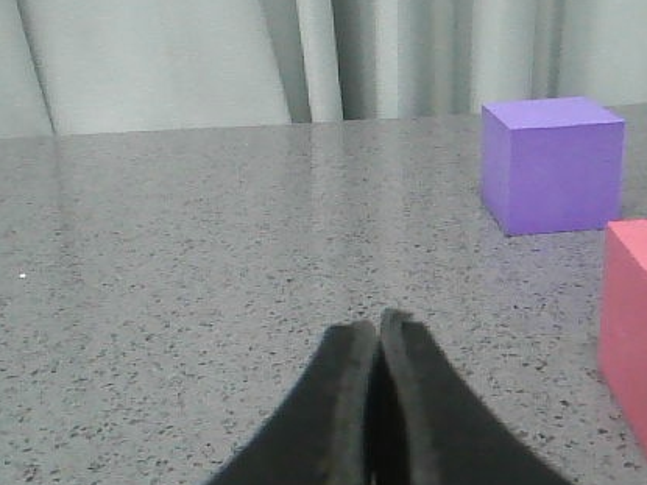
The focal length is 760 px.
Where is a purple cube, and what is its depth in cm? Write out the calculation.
Location: (551, 161)
Edges: (482, 166), (621, 166)
Size in the image = 621 - 482 = 139 px
Actual size ≈ 7.8 cm
Distance from the camera = focal length * actual size / size in the image = 760 * 7.8 / 139 = 42.6 cm
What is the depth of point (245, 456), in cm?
7.8
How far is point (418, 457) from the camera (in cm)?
7.9
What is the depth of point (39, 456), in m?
0.256
